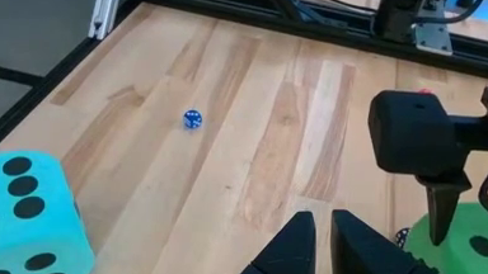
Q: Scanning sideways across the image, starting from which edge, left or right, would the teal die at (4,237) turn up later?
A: Right
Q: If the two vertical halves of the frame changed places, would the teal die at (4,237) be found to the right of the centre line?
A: Yes
